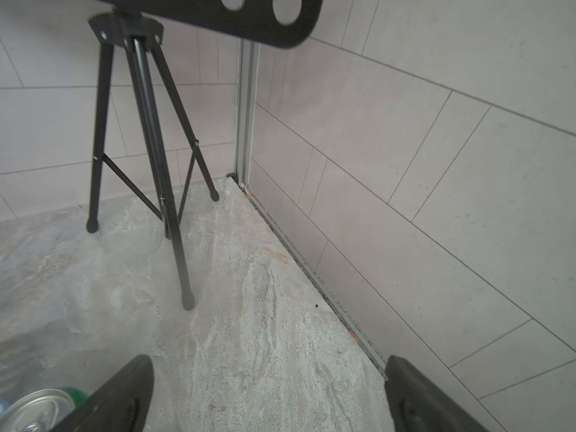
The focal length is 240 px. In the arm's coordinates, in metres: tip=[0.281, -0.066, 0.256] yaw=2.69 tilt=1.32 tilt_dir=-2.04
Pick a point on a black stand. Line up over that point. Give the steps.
Black stand: pixel (124, 29)
Spot straight below the gripper: below the picture
Offset right in the picture ≈ -0.158 m
Offset up in the picture ≈ 0.276 m
Picture right, in the arm's axes = (cos(yaw), sin(yaw)) = (cos(2.69), sin(2.69)) = (-0.900, 0.436)
Picture up, in the arm's axes = (-sin(yaw), cos(yaw)) = (-0.436, -0.900)
Move = offset right × picture right + offset up × picture up = -0.158 × (-0.900, 0.436) + 0.276 × (-0.436, -0.900) = (0.022, -0.317) m
Goal = tip + move = (0.281, -0.066) + (0.022, -0.317) = (0.303, -0.383) m
Distance to move = √(0.022² + (-0.317)²) = 0.318 m
Lined up to begin with (within 0.02 m)? 0.318 ≥ 0.02, so no
